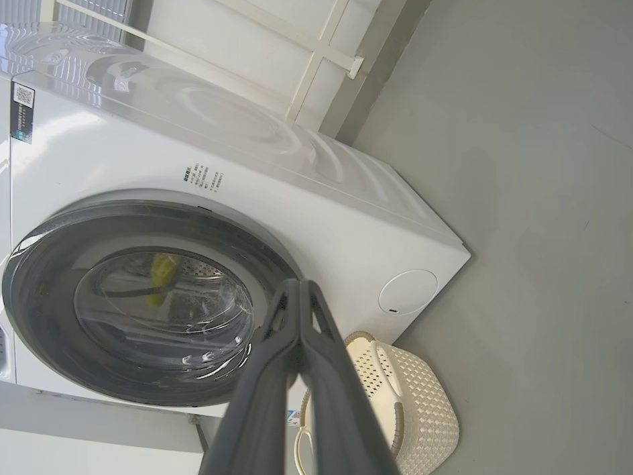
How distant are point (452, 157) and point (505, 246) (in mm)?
251

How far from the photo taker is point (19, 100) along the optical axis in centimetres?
32.0

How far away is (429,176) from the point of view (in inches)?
30.03

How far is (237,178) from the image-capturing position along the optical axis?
0.42 m

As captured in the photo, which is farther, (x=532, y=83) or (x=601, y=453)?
(x=532, y=83)

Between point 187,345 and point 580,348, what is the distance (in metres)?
0.60

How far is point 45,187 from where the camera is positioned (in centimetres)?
37.9

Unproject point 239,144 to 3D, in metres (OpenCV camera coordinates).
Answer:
(-0.110, -0.132, 0.462)

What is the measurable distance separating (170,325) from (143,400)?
0.14 meters

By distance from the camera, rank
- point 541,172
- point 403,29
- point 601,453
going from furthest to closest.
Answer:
point 403,29, point 541,172, point 601,453

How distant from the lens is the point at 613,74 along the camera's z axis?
0.45 metres

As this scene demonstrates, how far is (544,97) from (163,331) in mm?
763

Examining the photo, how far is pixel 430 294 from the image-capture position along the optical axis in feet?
1.99

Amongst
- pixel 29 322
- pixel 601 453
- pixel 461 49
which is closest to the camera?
pixel 601 453

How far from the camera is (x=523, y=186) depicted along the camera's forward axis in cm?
53.9

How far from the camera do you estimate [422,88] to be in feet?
2.94

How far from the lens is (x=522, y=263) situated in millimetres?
505

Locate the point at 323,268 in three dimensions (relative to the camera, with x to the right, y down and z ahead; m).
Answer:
(0.011, 0.049, 0.531)

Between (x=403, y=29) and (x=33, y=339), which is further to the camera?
(x=403, y=29)

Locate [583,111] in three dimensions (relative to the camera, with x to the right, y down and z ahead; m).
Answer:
(0.376, -0.178, 0.480)

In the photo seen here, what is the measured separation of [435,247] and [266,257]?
27.3 centimetres

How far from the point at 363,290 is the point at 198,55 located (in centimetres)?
101.1
